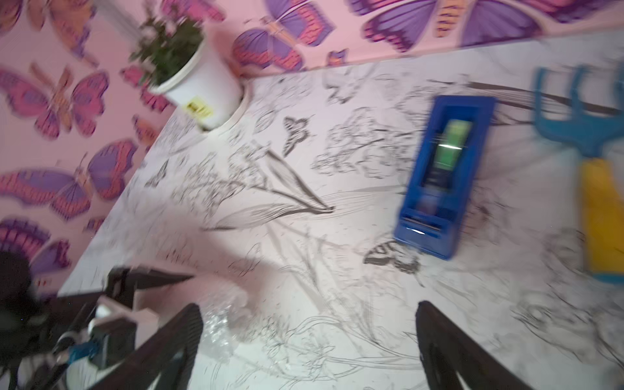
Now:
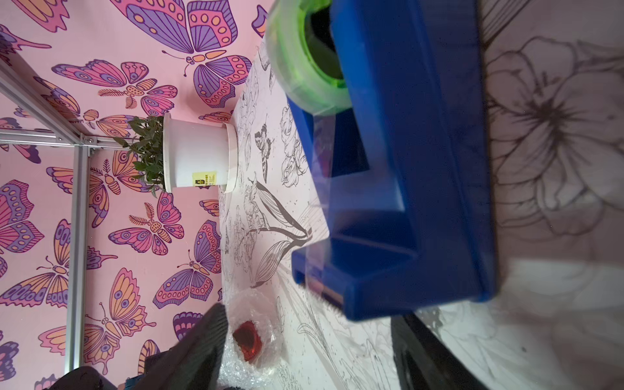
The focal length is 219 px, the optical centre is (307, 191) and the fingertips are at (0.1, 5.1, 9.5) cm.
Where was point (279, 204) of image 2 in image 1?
[300, 179]
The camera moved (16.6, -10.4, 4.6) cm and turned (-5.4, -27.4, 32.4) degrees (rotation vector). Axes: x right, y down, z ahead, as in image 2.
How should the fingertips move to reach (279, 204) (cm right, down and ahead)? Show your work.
Same point in image 1: (300, 179)
Lens distortion: small
With the camera's turn undone = (300, 179) rotated by (5.4, 27.4, -32.4) degrees = (393, 132)
Shift in x = 393 - 279 = 114 px
Pixels from centre = 393 - 307 = 86 px
Depth = (focal length * move right - pixels from centre * move ahead) / shift = (219 * 16.6 - 86 * 4.6) / 114 = (3635.4 - 395.6) / 114 = 3239.8 / 114 = 28.4 cm
Right of the camera: about -3.5 cm
Down from the camera: about 1.6 cm
Offset = (right, down, depth) - fingertips = (-3.5, 1.6, 28.4) - (0.1, 5.1, 9.5) = (-3.6, -3.5, 18.9) cm
If I closed now, would that point be between the fingertips? no
